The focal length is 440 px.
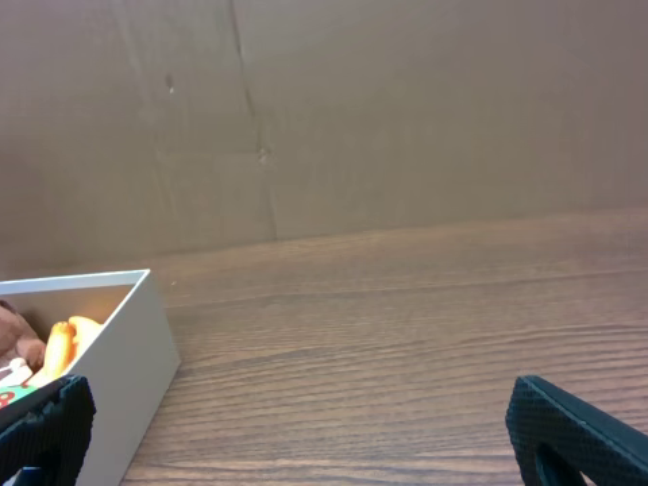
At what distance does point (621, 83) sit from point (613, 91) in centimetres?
1.1

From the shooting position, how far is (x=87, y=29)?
0.525m

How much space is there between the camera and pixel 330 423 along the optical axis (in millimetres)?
330

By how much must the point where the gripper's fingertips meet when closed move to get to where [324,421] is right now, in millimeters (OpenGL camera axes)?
(7, -101, -237)

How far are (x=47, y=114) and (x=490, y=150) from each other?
23.50 inches

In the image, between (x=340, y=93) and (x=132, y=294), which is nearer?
(x=132, y=294)

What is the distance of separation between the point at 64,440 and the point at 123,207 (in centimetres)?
60.6

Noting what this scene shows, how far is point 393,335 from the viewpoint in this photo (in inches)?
16.33

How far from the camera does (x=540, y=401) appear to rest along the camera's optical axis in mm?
86

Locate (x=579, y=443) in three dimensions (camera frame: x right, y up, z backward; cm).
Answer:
(4.2, -3.3, -7.4)

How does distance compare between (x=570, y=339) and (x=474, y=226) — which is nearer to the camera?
(x=570, y=339)

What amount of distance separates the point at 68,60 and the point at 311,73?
1.036 feet

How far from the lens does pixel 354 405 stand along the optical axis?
34.2 cm

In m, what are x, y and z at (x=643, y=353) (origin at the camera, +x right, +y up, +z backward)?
(0.250, -0.086, -0.359)

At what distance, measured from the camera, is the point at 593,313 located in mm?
410

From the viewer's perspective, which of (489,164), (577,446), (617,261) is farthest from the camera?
(489,164)

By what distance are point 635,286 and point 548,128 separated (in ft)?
0.751

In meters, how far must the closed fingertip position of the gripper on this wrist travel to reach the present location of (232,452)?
0.257

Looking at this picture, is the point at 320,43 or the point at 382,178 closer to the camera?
the point at 320,43

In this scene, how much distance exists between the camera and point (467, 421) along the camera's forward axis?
0.318 meters

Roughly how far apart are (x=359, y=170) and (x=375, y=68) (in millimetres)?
131

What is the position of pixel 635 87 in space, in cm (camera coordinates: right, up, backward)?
(37.4, 18.8, -54.8)

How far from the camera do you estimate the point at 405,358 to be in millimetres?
386

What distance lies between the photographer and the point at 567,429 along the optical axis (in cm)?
7.7

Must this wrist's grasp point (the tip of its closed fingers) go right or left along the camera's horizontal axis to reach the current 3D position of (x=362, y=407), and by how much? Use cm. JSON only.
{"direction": "right", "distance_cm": 3.6}

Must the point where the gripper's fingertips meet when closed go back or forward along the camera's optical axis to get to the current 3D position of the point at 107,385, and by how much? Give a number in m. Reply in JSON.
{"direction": "forward", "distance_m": 0.195}

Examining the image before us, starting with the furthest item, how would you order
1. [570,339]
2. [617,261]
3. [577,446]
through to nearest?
[617,261]
[570,339]
[577,446]
